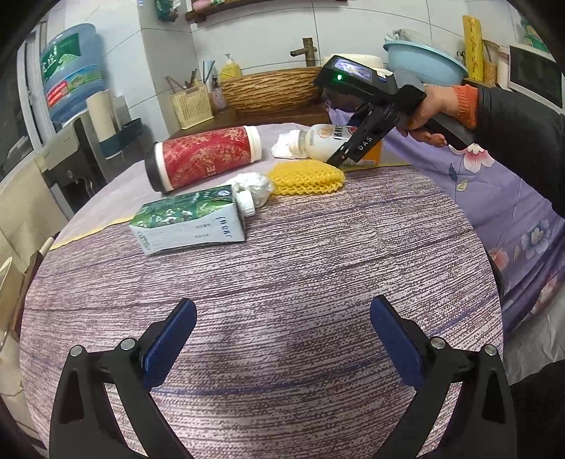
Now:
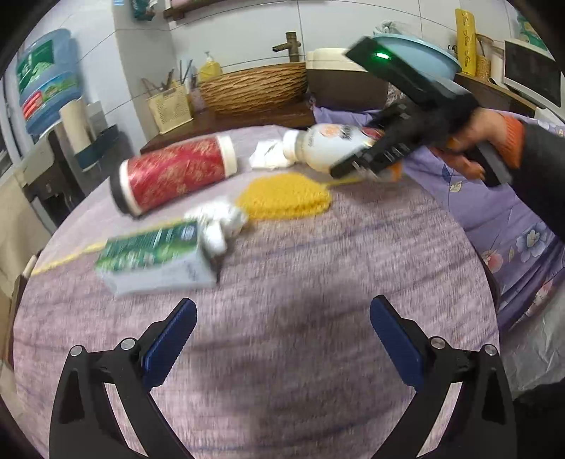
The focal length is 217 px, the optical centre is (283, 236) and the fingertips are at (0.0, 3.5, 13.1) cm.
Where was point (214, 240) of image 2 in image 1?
[246, 203]
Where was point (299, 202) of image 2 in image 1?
[317, 179]
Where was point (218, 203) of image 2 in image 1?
[249, 174]
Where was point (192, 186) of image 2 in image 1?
[221, 168]
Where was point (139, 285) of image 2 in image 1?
[172, 242]
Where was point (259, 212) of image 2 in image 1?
[282, 187]
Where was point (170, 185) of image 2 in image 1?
[201, 165]
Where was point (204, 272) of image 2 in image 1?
[236, 228]
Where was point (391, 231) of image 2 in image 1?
[397, 206]
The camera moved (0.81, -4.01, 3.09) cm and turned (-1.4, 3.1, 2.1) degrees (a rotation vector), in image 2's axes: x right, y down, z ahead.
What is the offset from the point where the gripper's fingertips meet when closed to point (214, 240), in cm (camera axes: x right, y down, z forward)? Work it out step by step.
In image 1: (246, 203)
Lens distortion: small
With the camera's turn undone = (246, 203) rotated by (1.4, -3.1, -2.1) degrees = (232, 199)
Shift in y = 199 - 240 = -41 px
Pixels from centre = 199 - 236 = -37 px
Depth = (focal length * move down - pixels from centre * move ahead) / shift = (217 * (-4.01) - (-37) * 3.09) / (-41) = (-870.17 - (-114.33)) / (-41) = -755.84 / (-41) = 18.4 cm
Right of the camera ~ -6.0 cm
Down from the camera ~ 0.4 cm
From the fingertips = (right, down, depth) - fingertips = (-6.0, 0.4, 18.4) - (0.0, 3.5, 13.1) = (-6.0, -3.1, 5.3) cm
If I closed now, would that point be between the fingertips? no
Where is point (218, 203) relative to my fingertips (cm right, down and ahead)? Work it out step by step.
In image 1: (249, 174)
Lens distortion: small
With the camera's turn undone = (249, 174) rotated by (1.4, -3.1, -2.1) degrees = (234, 169)
Shift in y = 169 - 203 = -34 px
Pixels from centre = 169 - 236 = -67 px
Depth = (focal length * move down - pixels from centre * move ahead) / shift = (217 * (-4.01) - (-67) * 3.09) / (-34) = (-870.17 - (-207.03)) / (-34) = -663.14 / (-34) = 19.5 cm
Right of the camera ~ -6.1 cm
Down from the camera ~ -3.1 cm
From the fingertips = (right, down, depth) - fingertips = (-6.1, -3.1, 19.5) - (0.0, 3.5, 13.1) = (-6.1, -6.6, 6.4) cm
If I closed now, would that point be between the fingertips? no
